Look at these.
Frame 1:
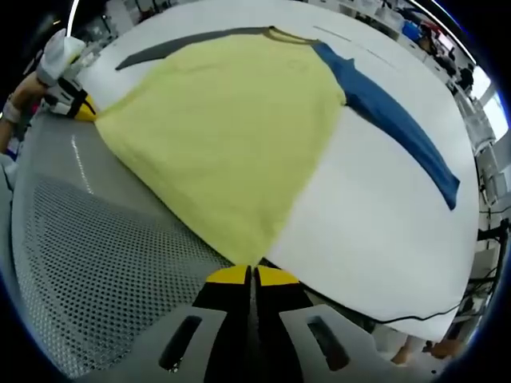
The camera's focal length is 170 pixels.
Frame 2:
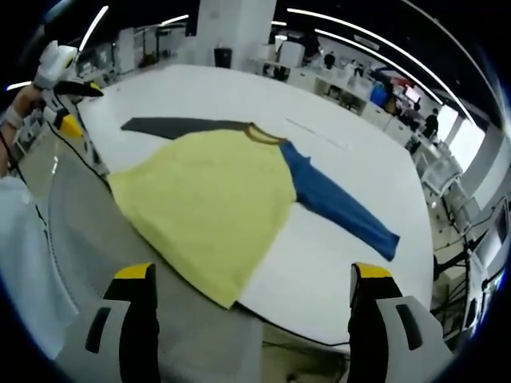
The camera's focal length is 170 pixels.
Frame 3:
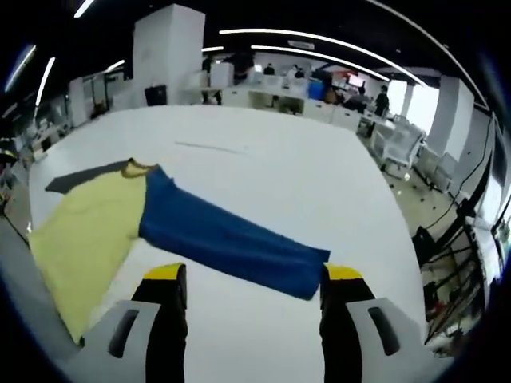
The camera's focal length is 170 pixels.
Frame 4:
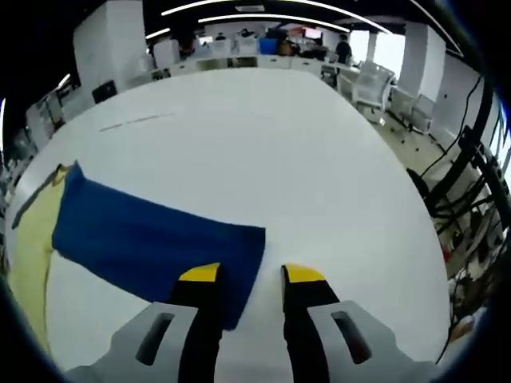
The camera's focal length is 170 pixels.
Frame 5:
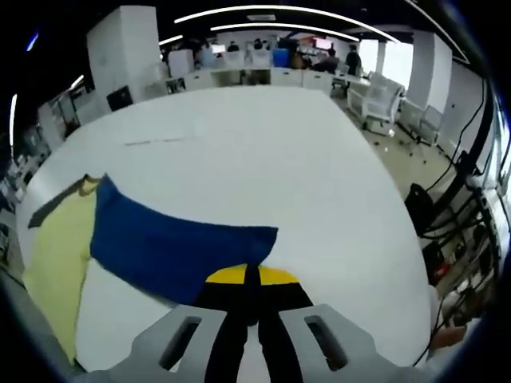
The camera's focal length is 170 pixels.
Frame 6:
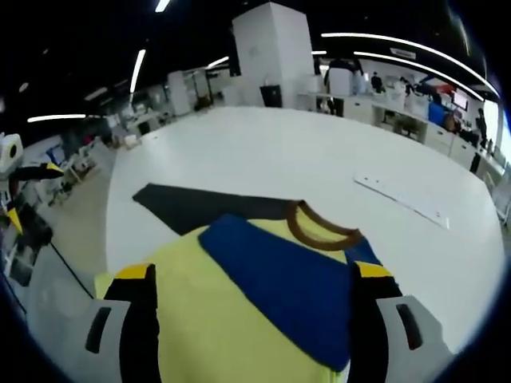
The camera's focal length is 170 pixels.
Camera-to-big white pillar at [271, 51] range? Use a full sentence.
The camera sees the big white pillar at [271, 51] at a depth of 2.006m.
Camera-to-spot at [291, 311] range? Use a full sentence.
In camera coordinates, the spot at [291, 311] has a depth of 0.166m.
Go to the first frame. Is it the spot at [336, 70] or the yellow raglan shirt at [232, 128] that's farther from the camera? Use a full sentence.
Of the spot at [336, 70] and the yellow raglan shirt at [232, 128], the camera is farther from the spot at [336, 70].
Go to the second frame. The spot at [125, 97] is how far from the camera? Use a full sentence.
The scene depth at the spot at [125, 97] is 0.669m.
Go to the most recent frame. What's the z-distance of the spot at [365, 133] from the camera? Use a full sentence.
The spot at [365, 133] sits 0.620m from the camera.
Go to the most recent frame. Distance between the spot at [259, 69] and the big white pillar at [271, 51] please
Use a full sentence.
A string stretched from the spot at [259, 69] to the big white pillar at [271, 51] would measure 0.423m.
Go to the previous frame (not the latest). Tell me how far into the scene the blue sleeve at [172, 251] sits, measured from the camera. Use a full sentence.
Judging by eye, the blue sleeve at [172, 251] is 0.186m from the camera.
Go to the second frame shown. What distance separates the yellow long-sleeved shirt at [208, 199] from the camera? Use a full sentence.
The range from the camera to the yellow long-sleeved shirt at [208, 199] is 0.313m.
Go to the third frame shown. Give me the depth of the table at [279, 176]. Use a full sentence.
The table at [279, 176] has a depth from the camera of 0.404m.
